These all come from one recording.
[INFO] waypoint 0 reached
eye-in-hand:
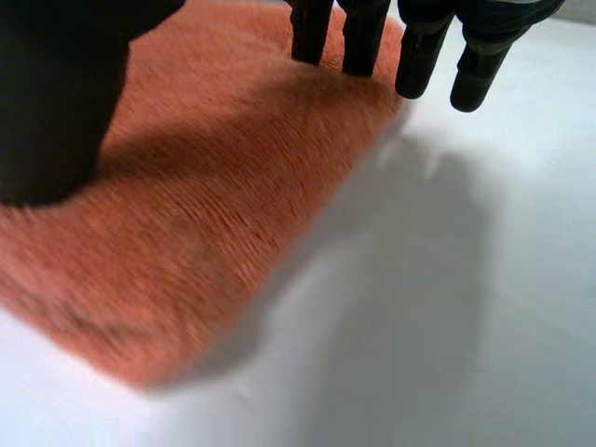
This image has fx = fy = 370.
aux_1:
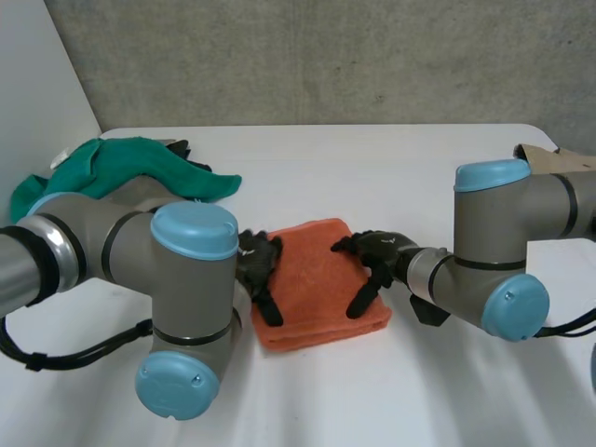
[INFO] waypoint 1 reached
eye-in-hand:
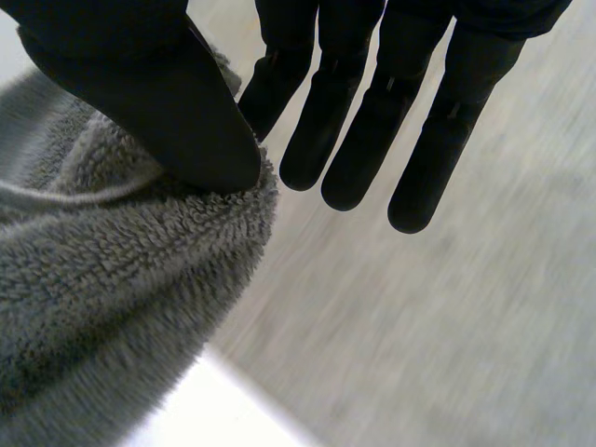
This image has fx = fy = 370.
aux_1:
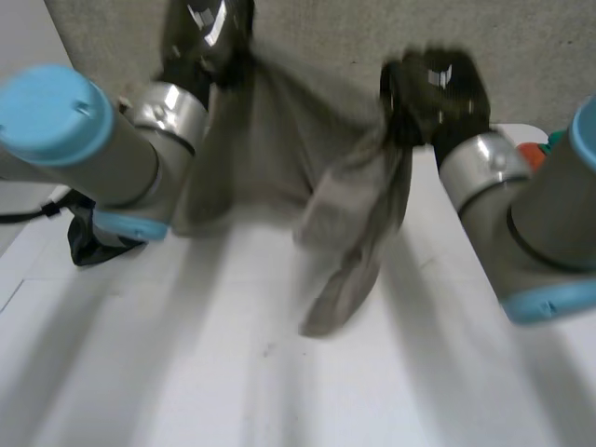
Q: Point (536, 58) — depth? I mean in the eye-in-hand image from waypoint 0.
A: Point (536, 58) sits 31.7 centimeters from the camera.
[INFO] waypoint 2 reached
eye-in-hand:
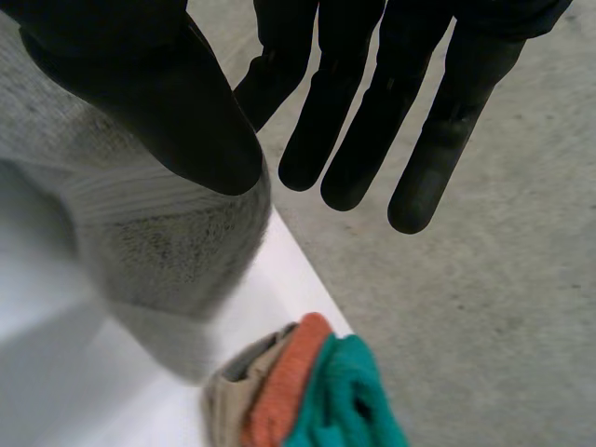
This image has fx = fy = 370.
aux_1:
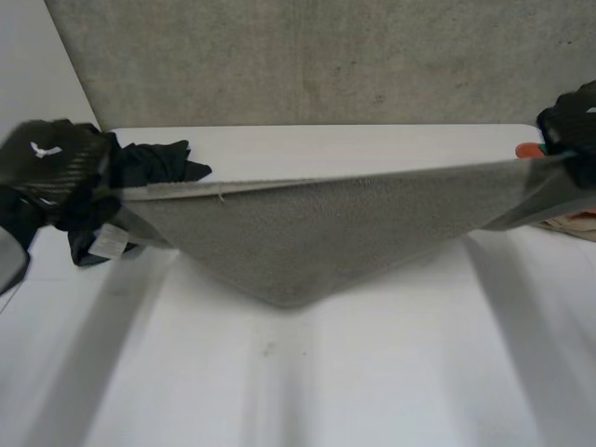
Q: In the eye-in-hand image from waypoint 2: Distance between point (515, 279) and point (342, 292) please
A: The estimated distance from point (342, 292) to point (515, 279) is 31.1 centimeters.
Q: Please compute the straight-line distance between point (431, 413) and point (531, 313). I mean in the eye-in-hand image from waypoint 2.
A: As the crow flies, point (431, 413) to point (531, 313) is 28.3 centimeters.
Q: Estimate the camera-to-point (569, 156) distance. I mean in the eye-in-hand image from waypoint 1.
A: From where the picture was taken, point (569, 156) is about 55.6 centimeters away.
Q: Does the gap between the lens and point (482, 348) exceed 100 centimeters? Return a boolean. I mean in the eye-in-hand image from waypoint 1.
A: false
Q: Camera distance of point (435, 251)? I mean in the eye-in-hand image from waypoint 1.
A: Point (435, 251) lies at roughly 59.5 centimeters from the camera.
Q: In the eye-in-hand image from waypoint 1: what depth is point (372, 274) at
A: Measured from the camera, point (372, 274) is 62.0 centimeters away.
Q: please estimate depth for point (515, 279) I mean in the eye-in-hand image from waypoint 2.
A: The distance from the camera to point (515, 279) is 62.8 centimeters.
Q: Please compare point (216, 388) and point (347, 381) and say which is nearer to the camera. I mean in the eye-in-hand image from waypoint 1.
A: Of point (216, 388) and point (347, 381), nearest the camera position is point (216, 388).
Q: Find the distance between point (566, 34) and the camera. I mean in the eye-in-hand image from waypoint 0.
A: The depth of point (566, 34) is 40.2 centimeters.
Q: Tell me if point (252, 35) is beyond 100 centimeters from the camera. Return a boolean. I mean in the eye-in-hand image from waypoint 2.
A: false
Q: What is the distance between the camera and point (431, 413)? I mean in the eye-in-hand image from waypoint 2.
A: The camera is separated from point (431, 413) by 73.1 centimeters.
